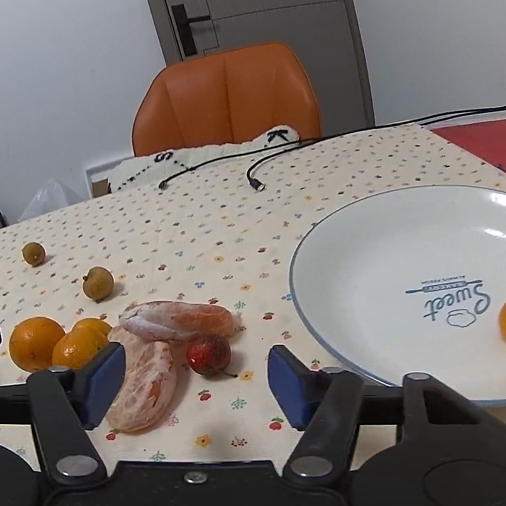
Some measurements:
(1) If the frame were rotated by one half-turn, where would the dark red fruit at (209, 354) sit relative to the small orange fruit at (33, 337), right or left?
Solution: left
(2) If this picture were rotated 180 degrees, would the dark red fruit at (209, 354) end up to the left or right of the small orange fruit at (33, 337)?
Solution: left
